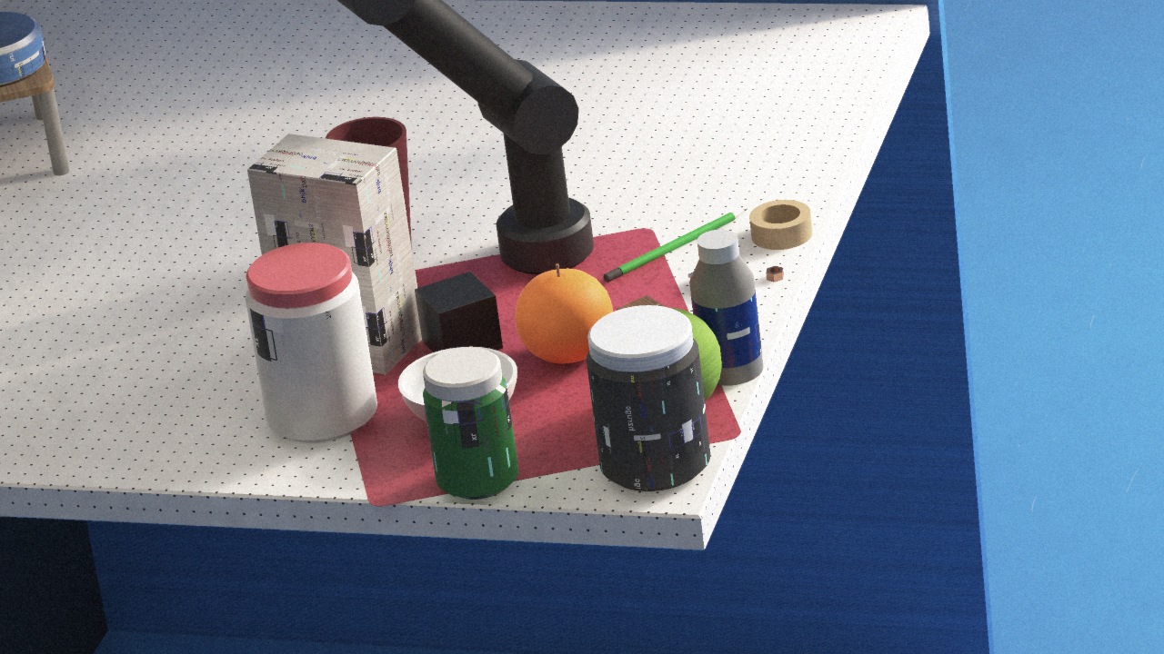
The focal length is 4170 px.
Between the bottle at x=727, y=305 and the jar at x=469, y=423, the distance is 23 centimeters.
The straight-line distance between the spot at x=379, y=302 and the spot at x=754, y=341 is 29 centimeters.
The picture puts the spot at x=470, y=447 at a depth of 297 centimeters.
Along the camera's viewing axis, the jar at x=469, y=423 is 296 centimeters out.
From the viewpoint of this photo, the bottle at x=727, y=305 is 306 centimeters away.
